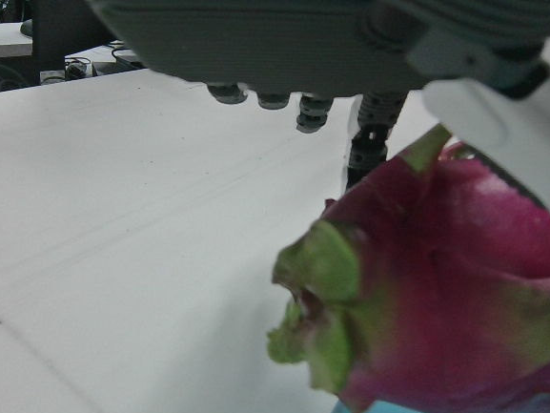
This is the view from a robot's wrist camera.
> Judging from the image, how far is the surface at (83, 301) from the surface at (81, 353) (mm)? A rough figure will do. Format: JSON
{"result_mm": 51}
> What's nearer the camera in this picture, the surface at (292, 312) or the surface at (58, 313)? Format: JSON
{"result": "surface at (292, 312)"}
> The surface at (81, 353): less than 600 mm from camera? Format: JSON
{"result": true}
